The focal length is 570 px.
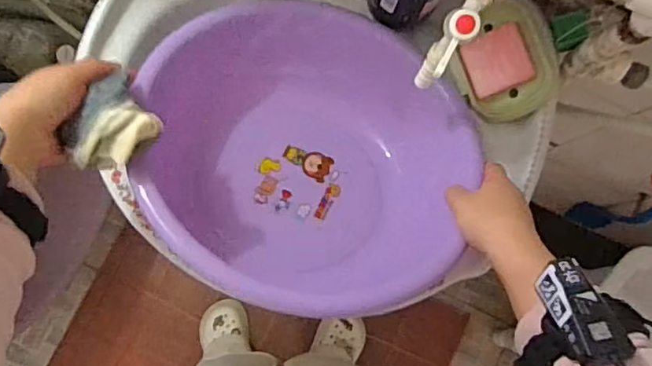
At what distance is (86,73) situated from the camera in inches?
18.05

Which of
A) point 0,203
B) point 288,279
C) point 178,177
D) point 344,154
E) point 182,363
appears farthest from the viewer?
point 182,363

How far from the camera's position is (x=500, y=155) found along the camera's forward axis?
635mm

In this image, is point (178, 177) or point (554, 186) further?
point (554, 186)

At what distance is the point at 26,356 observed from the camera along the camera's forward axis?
1215 millimetres

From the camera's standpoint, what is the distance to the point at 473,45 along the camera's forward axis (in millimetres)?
629

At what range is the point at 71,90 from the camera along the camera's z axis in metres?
0.451

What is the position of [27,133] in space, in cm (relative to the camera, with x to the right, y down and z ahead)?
(-23.0, -3.9, 42.8)

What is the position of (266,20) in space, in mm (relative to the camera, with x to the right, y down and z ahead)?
(-65, -174, 620)

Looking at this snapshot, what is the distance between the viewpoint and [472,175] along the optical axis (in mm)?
579

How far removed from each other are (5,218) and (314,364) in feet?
2.728

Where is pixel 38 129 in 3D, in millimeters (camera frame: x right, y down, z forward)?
(-224, -41, 435)

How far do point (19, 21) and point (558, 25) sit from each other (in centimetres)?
120.5

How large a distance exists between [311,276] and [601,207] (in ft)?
3.063

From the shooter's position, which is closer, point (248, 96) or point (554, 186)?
point (248, 96)

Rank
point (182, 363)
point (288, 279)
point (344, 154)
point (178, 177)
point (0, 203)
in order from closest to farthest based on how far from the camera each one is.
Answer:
point (0, 203), point (288, 279), point (178, 177), point (344, 154), point (182, 363)

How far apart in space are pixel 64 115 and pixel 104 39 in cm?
20.9

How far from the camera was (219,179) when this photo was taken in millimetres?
609

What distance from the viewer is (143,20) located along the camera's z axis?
2.116ft

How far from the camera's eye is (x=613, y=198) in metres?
1.199

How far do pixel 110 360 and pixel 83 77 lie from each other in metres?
0.973

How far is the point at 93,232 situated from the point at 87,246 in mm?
33

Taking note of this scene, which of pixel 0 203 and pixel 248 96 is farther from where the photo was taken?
pixel 248 96
